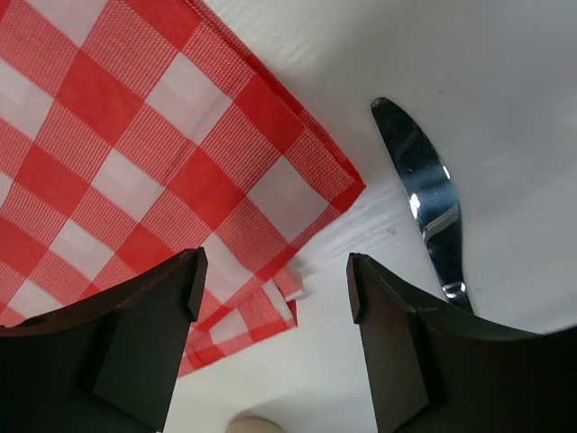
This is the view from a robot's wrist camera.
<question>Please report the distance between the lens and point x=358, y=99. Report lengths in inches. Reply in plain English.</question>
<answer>Roughly 6.1 inches from the viewpoint.</answer>
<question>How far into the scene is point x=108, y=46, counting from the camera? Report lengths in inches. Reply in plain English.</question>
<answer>The depth is 6.0 inches.</answer>
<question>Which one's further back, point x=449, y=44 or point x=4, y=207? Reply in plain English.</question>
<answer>Point x=4, y=207, I'd say.</answer>
